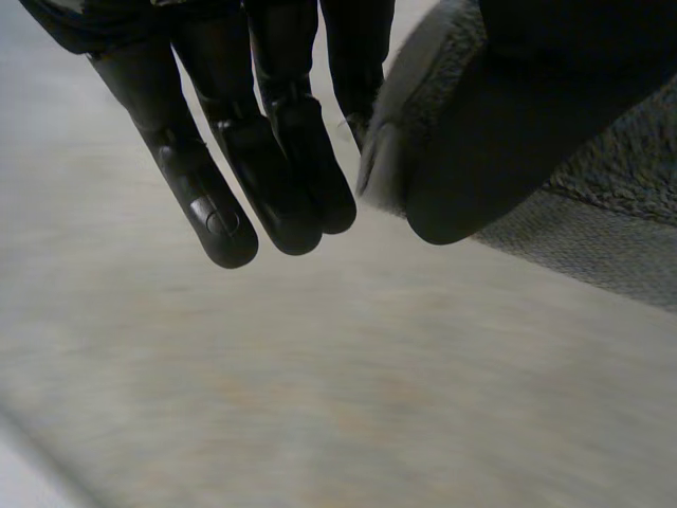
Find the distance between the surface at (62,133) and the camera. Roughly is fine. I'd estimate 744 mm.
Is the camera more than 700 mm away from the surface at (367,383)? no
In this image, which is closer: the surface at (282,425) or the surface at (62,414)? The nearer one is the surface at (282,425).
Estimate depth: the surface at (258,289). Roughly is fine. The surface at (258,289) sits about 546 mm away.
